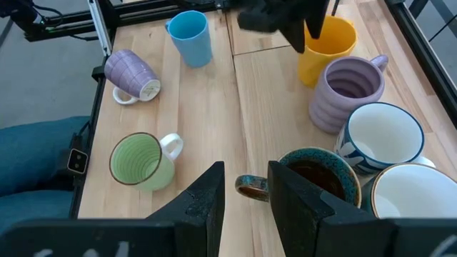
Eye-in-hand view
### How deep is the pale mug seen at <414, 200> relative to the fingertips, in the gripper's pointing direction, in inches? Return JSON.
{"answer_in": 4.3}

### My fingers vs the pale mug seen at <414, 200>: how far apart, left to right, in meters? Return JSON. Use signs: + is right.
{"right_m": 0.191}

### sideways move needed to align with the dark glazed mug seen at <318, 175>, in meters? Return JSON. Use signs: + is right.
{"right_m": 0.110}

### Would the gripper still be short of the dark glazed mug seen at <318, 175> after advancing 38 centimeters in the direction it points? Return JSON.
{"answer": false}

